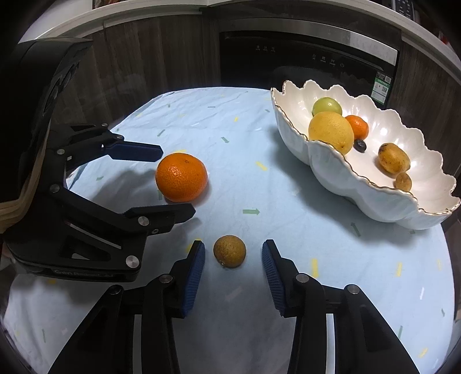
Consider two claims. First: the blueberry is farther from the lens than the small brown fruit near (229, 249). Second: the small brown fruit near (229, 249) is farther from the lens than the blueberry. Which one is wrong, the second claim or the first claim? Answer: The second claim
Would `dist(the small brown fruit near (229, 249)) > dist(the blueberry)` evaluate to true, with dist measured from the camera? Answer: No
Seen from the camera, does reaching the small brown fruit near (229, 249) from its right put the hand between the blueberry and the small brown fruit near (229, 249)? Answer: Yes
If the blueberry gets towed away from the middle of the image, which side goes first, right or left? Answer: Right
